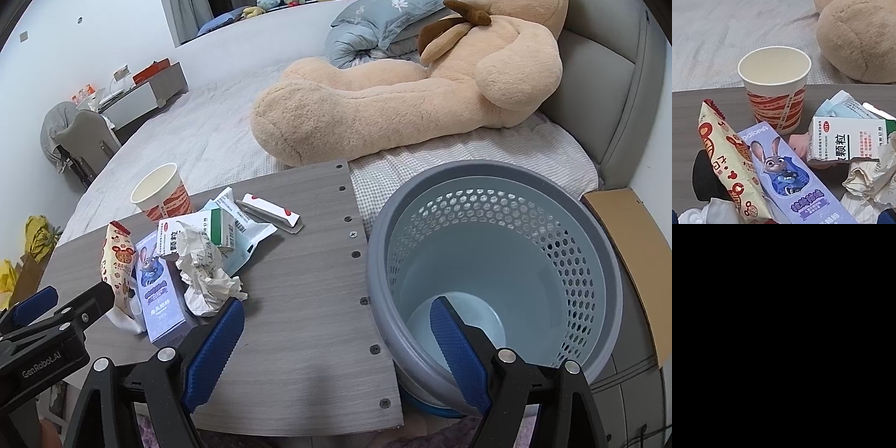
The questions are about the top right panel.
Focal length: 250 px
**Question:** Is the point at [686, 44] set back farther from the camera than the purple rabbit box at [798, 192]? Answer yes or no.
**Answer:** yes

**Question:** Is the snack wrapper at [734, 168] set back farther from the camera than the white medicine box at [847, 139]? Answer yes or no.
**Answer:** no

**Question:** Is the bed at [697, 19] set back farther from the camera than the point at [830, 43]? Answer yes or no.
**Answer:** yes

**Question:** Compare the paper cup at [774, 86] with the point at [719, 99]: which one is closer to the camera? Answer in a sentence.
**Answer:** Comparing the paper cup at [774, 86] and the point at [719, 99], the smaller distance from the camera belongs to the paper cup at [774, 86].

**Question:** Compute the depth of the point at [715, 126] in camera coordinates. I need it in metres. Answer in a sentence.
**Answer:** The depth of the point at [715, 126] is 0.196 m.

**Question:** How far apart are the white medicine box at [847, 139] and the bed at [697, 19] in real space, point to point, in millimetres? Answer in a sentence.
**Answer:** The actual distance between the white medicine box at [847, 139] and the bed at [697, 19] is close to 774 mm.

